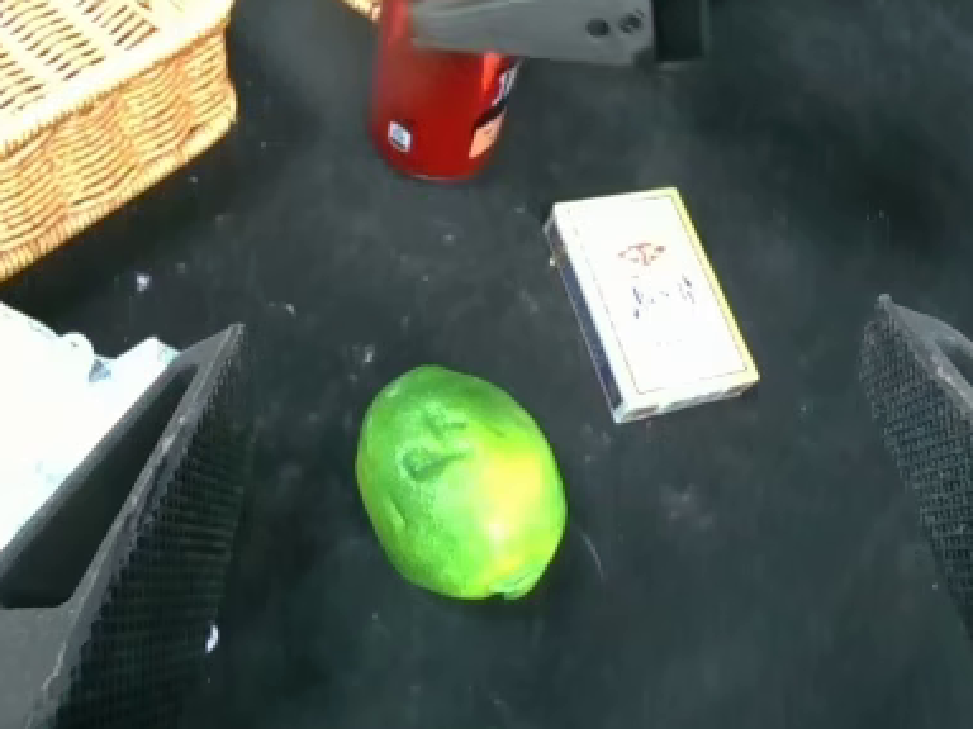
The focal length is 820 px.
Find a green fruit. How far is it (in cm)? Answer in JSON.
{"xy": [459, 484], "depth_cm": 24.9}
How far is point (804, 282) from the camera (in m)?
0.390
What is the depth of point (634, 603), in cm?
30.7
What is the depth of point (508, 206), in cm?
36.8
